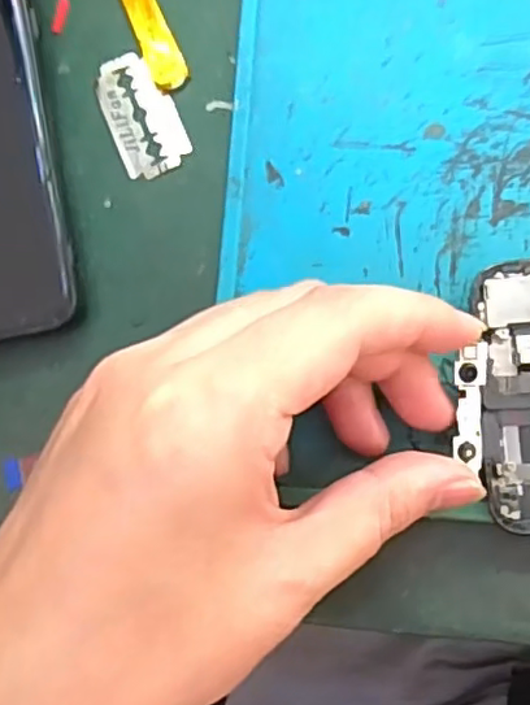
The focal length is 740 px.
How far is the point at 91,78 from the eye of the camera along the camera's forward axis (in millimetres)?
255

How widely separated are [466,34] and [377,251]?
73 millimetres

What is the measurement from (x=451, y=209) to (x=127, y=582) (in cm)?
13.8

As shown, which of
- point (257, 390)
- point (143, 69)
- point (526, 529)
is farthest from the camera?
point (143, 69)

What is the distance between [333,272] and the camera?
22.4 centimetres

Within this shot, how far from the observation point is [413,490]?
18.3 centimetres

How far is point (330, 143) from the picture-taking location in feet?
0.751

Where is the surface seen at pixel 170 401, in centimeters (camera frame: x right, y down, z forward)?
(-1.8, 1.0, 15.0)

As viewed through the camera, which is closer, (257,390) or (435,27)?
(257,390)

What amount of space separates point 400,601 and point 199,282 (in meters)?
0.114

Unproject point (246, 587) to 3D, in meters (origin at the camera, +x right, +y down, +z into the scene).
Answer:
(-0.003, 0.050, 0.161)

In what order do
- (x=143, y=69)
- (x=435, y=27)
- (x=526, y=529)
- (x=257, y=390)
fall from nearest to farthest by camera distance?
(x=257, y=390) < (x=526, y=529) < (x=435, y=27) < (x=143, y=69)

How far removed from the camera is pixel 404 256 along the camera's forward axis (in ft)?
0.718

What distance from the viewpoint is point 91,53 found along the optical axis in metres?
0.256

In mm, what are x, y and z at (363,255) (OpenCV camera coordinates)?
(30, -30, 222)

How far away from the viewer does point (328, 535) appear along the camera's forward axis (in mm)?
176

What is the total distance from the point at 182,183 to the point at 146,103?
0.099 ft

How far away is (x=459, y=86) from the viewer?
21.9cm

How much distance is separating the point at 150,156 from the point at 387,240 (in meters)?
0.083

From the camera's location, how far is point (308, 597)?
0.563ft

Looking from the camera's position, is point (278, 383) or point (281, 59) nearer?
point (278, 383)

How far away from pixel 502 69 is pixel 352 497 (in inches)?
5.38
